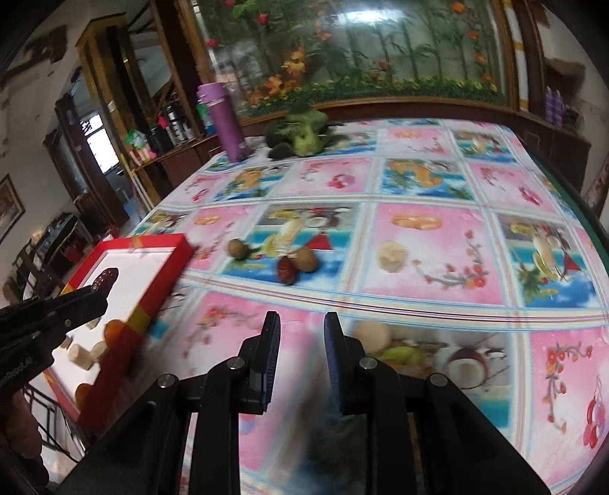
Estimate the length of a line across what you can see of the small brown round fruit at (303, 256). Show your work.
Real size: about 2.3 cm
Opposite edges: (298, 249), (313, 271)
Apparent size = sqrt((313 - 298)^2 + (271 - 249)^2) = 27 px
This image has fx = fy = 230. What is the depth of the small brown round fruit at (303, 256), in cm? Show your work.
Depth = focal length * real size / apparent size = 230 * 2.3 / 27 = 19.6 cm
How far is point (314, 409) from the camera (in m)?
0.12
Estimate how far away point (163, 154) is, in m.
1.42
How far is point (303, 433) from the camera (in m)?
0.11
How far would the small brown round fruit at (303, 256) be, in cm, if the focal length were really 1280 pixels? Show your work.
Depth = focal length * real size / apparent size = 1280 * 2.3 / 27 = 109.0 cm
